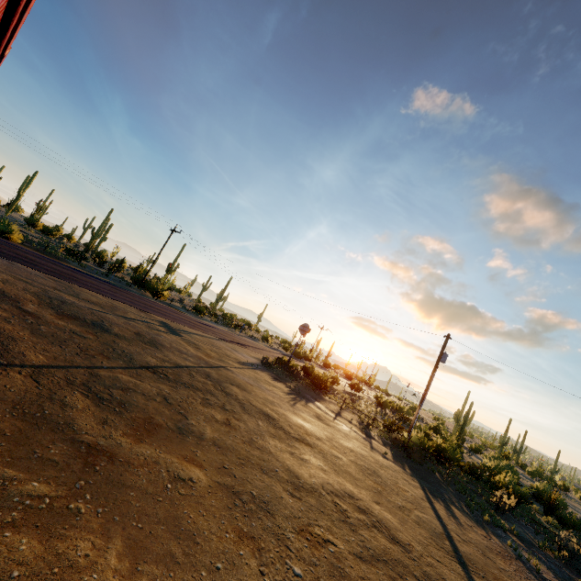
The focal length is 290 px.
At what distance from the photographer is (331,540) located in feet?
19.1

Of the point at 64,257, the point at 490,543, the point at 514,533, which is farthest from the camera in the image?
the point at 64,257

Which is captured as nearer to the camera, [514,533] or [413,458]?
[514,533]

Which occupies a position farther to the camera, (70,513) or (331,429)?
(331,429)

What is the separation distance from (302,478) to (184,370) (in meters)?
6.39

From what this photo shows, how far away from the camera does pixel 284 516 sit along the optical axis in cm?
578

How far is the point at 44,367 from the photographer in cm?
686

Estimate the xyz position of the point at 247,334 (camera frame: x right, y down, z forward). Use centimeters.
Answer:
(-707, 736, 4829)

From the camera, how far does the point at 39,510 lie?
11.7ft

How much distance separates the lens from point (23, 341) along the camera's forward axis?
7.50 meters

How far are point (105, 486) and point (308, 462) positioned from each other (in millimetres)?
6201

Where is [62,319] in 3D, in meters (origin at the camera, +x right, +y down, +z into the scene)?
(-8.17, 1.08, 10.58)

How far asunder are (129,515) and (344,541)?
434cm

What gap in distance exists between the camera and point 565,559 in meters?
12.4

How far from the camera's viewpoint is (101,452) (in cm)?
506

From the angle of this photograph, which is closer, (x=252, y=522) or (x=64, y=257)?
(x=252, y=522)

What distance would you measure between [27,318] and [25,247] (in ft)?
57.7

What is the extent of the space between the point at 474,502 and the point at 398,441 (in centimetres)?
535

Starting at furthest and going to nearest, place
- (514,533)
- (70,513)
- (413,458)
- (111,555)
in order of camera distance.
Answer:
1. (413,458)
2. (514,533)
3. (70,513)
4. (111,555)

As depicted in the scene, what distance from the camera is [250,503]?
224 inches

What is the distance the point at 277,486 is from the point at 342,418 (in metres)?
13.3

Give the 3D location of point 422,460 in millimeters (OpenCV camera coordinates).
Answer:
(7572, 9761, 16735)

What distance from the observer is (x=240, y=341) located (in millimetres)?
31427
